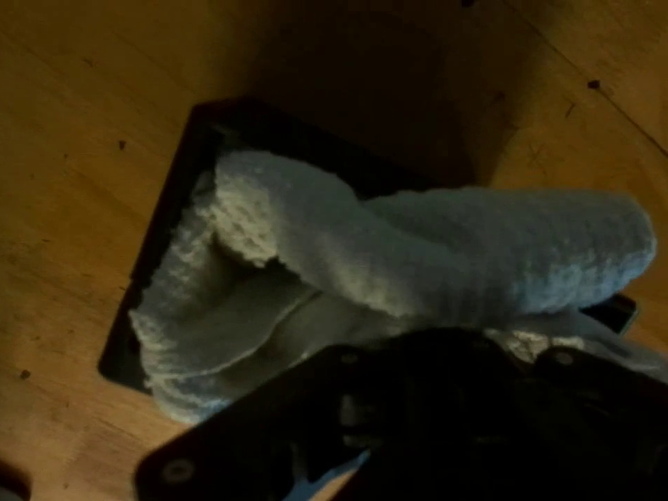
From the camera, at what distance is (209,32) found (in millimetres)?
238

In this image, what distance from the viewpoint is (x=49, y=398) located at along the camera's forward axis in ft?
0.957

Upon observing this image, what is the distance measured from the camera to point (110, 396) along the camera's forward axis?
29.4 cm

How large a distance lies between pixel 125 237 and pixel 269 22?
0.130 metres

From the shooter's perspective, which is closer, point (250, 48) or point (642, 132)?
point (250, 48)

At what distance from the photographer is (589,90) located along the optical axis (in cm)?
25.9

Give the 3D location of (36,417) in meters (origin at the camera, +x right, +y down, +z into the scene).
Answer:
(-0.174, 0.098, 0.295)

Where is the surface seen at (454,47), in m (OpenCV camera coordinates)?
(0.058, -0.098, 0.248)

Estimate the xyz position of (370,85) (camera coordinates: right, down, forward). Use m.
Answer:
(0.018, -0.081, 0.251)

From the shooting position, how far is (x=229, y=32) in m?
0.239

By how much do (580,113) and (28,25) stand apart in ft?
0.882

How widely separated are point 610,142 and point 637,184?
29 millimetres

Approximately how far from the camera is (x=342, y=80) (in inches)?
9.80

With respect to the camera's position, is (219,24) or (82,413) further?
(82,413)

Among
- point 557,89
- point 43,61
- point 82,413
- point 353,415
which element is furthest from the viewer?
point 82,413

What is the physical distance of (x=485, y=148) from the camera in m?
0.264

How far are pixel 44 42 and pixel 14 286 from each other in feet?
0.412

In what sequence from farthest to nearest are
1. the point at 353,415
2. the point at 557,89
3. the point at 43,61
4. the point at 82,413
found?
the point at 82,413 > the point at 557,89 > the point at 43,61 > the point at 353,415

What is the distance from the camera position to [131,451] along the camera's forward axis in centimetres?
30.7

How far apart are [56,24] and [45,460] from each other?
0.246m

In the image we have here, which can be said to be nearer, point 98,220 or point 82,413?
point 98,220

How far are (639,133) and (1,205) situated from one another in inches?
12.94

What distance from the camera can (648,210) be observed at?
11.09 inches
